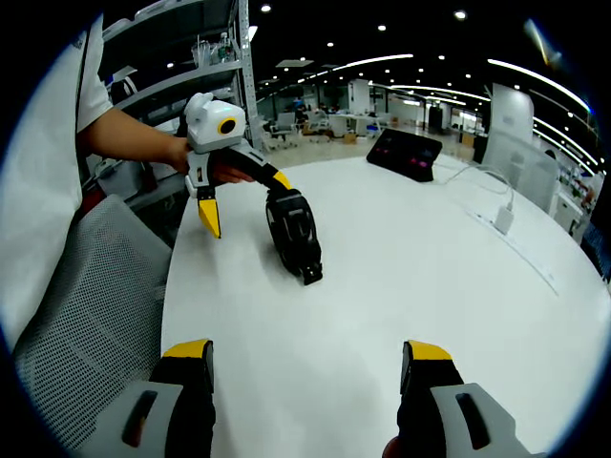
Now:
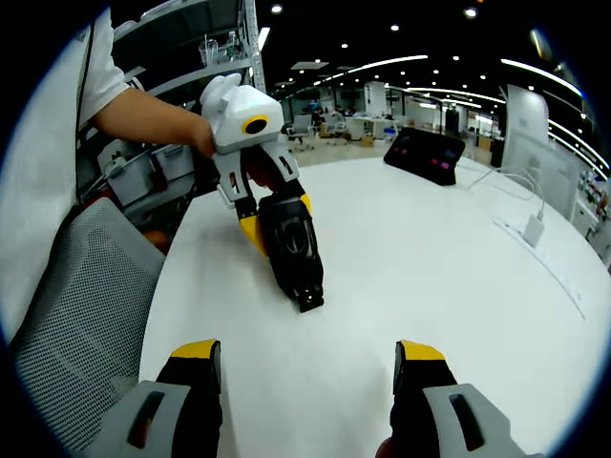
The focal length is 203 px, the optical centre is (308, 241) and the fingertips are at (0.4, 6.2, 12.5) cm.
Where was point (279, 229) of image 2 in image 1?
[287, 218]
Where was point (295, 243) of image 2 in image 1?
[301, 229]
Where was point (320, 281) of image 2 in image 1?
[318, 260]
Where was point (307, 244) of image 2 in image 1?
[309, 230]
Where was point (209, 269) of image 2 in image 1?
[217, 258]
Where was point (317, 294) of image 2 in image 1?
[317, 270]
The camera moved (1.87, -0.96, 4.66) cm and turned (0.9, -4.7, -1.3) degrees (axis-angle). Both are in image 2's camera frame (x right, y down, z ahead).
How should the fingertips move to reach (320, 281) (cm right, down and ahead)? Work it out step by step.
In image 1: (318, 260)
Lens distortion: too large to triangulate
Depth by eye: about 19.0 cm
Right of the camera = (x - centre x) * depth / focal length = (320 - 308) * 19.0 / 203 = 1.1 cm
Down from the camera = (y - centre y) * depth / focal length = (281 - 241) * 19.0 / 203 = 3.7 cm
From the fingertips = (right, down, depth) - fingertips = (1.1, 3.7, 19.0) - (0.4, 6.2, 12.5) = (0.7, -2.5, 6.5) cm
Between the fingers? no
